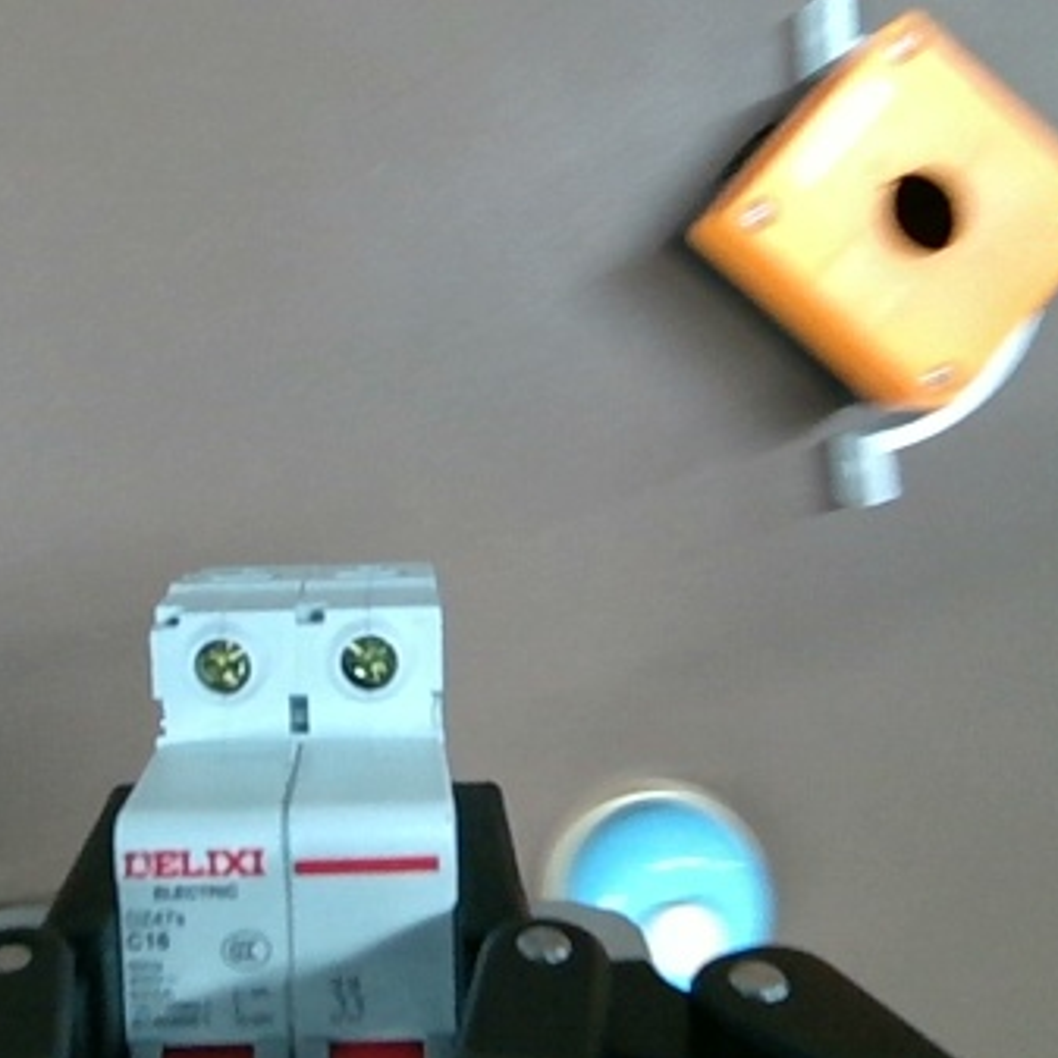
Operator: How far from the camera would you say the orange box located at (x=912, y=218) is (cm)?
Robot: 31.6 centimeters
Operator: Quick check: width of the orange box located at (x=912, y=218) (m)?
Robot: 0.081 meters
